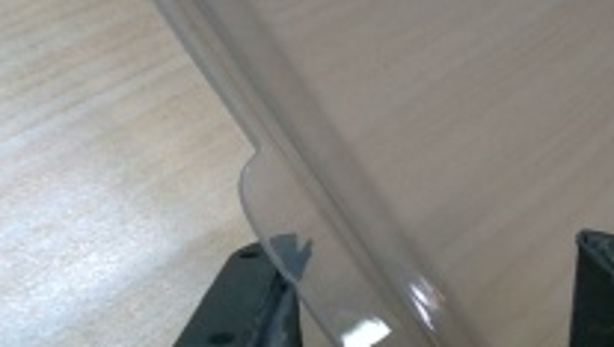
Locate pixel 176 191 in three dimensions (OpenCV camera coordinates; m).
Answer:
(-0.022, 0.003, 0.117)

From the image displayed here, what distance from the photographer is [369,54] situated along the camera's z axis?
14.3 cm

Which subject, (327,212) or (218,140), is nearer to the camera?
(327,212)

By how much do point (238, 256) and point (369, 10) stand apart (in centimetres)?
7.9

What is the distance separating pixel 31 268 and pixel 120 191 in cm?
1.9

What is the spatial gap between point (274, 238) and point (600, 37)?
12.3 cm

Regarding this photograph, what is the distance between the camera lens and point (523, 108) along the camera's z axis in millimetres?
150

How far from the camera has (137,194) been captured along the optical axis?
115mm

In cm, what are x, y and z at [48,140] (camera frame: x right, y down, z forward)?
(-4.3, -0.5, 11.5)

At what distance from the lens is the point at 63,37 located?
0.125 meters

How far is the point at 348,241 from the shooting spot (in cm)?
10.0

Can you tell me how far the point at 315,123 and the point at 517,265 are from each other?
0.051 metres

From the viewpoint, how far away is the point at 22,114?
0.116 m

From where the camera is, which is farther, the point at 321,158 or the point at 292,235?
the point at 321,158

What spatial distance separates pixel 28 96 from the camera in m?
0.118

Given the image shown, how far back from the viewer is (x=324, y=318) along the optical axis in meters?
0.089

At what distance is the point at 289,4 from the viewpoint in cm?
14.3

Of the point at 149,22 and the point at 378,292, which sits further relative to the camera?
the point at 149,22

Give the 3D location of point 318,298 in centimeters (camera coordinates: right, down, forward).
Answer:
(0.2, 1.8, 9.0)

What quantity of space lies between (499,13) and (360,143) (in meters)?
0.059

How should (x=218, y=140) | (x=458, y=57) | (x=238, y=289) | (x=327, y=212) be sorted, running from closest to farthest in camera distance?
(x=238, y=289)
(x=327, y=212)
(x=218, y=140)
(x=458, y=57)

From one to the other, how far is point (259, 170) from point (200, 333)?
4.8 centimetres

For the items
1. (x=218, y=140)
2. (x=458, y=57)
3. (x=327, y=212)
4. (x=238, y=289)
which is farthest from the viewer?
(x=458, y=57)
